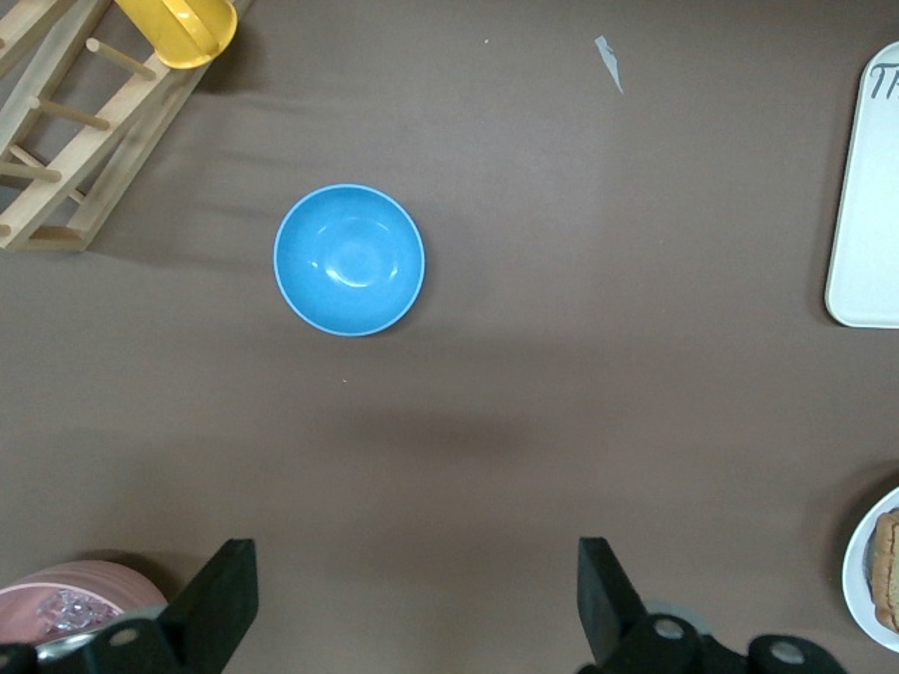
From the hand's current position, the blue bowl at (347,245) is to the left.
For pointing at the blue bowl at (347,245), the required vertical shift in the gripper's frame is up.
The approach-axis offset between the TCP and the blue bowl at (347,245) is 0.365 m.
